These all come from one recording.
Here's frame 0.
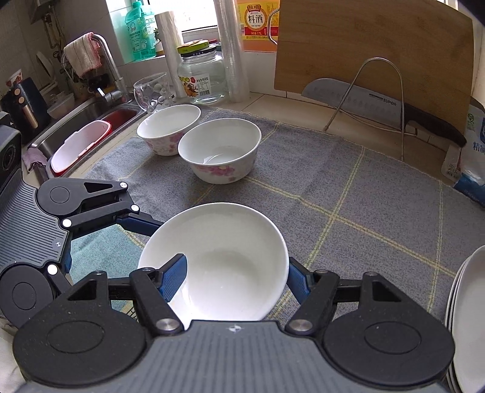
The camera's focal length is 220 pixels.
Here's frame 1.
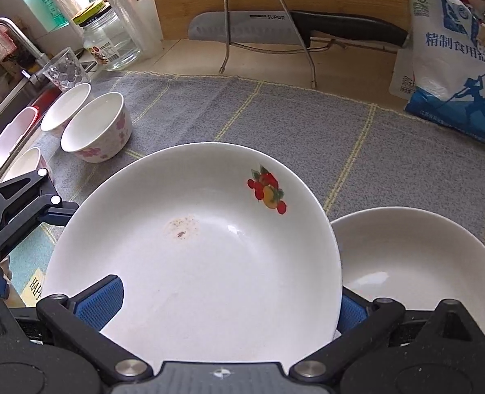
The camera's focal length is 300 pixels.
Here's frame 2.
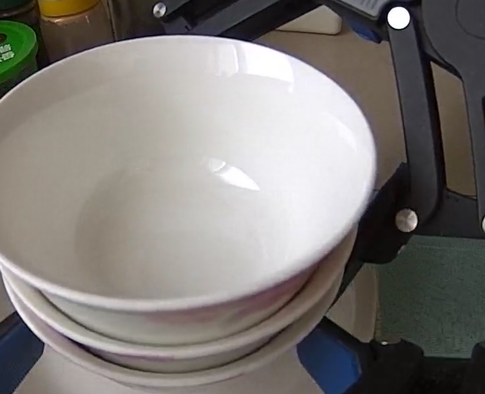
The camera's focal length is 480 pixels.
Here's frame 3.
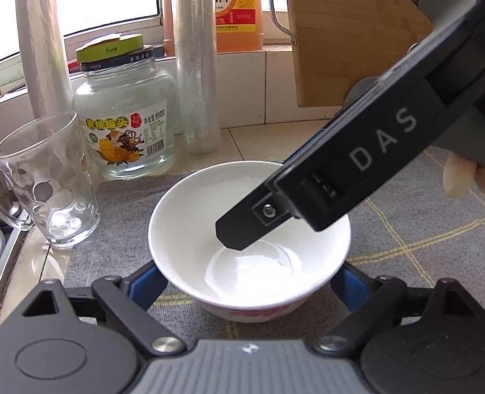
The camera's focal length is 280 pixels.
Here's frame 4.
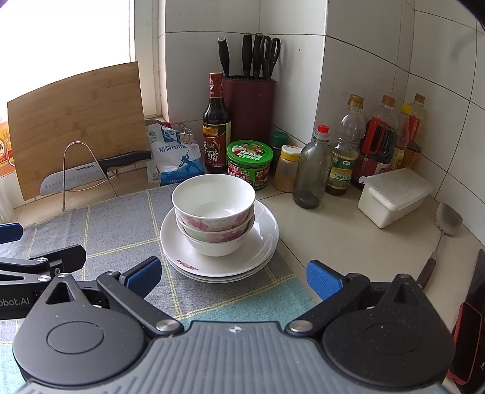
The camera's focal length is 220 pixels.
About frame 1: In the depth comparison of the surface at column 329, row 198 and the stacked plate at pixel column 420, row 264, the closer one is the stacked plate at pixel column 420, row 264.
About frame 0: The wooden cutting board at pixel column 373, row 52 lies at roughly 0.240 m from the camera.
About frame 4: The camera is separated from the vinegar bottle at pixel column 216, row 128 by 0.486 m.
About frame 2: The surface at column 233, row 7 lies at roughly 0.174 m from the camera.
